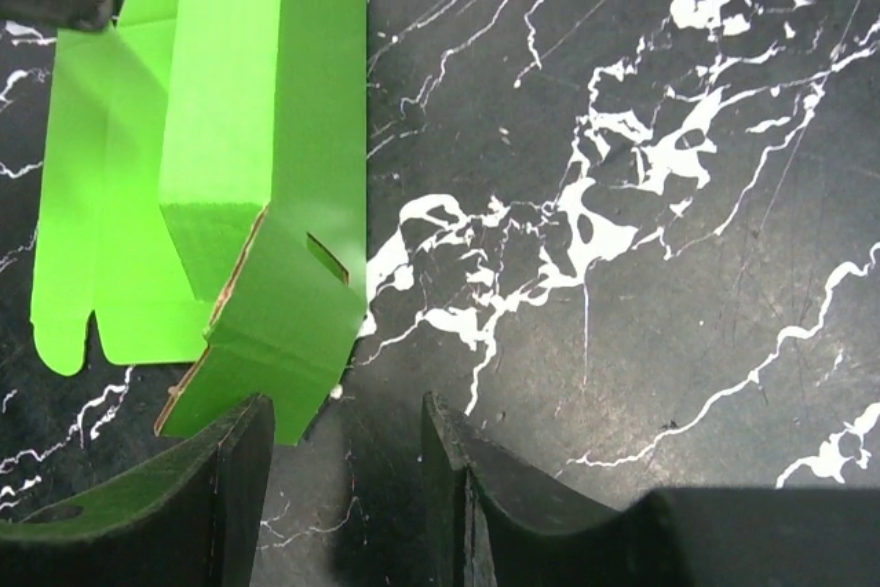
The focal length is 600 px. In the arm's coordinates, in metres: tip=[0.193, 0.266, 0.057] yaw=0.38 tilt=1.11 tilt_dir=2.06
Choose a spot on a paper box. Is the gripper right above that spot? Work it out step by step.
Paper box: at (200, 229)
Going straight down, the gripper lands at: (378, 420)
Error right in the image ≈ -0.020 m
Error up in the image ≈ 0.033 m
Image right, in the arm's axes = (cos(yaw), sin(yaw)) = (cos(0.38), sin(0.38)) = (0.929, 0.371)
Image up, in the arm's axes = (-sin(yaw), cos(yaw)) = (-0.371, 0.929)
Move = error right * image right + error up * image up = -0.020 * (0.929, 0.371) + 0.033 * (-0.371, 0.929) = (-0.031, 0.023) m
New position = tip + move = (0.193, 0.266) + (-0.031, 0.023) = (0.162, 0.289) m
Length of the move = sqrt((-0.031)^2 + 0.023^2) = 0.039 m
Lined up (within 0.02 m)? 0.039 >= 0.02, so no
